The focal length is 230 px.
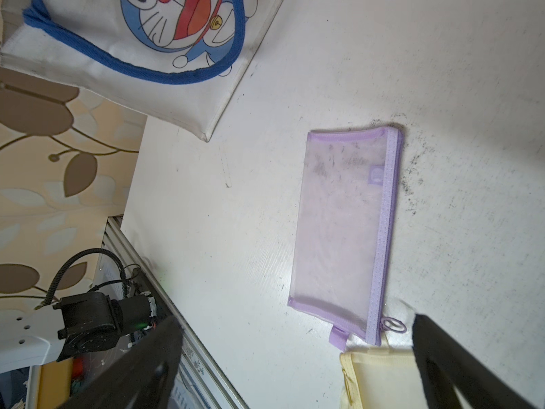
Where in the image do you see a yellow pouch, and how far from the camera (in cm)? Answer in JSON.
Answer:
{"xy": [377, 378], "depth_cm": 23.6}

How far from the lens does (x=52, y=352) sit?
14.53 inches

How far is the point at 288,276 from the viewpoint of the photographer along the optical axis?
0.313 m

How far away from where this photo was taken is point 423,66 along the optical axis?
218 millimetres

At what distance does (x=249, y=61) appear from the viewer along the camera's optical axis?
37.4cm

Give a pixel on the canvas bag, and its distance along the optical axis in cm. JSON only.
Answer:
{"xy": [101, 77], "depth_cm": 29.6}

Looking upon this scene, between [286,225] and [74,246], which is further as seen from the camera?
[74,246]

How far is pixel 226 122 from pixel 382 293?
0.343 m

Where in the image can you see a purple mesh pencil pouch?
(345, 227)

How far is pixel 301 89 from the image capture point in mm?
311

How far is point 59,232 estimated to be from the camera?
2.137ft

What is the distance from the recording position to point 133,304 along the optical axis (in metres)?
0.483

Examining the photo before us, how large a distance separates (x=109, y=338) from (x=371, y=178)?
0.496m

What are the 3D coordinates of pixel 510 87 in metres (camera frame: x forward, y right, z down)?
(0.177, 0.205, -0.094)

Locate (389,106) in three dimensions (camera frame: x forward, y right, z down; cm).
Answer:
(23.9, 12.9, -10.1)

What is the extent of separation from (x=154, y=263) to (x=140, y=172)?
221 millimetres

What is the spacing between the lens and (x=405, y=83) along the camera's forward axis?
0.753 feet

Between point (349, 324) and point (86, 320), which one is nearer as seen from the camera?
point (349, 324)

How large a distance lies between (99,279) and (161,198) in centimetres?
38.2
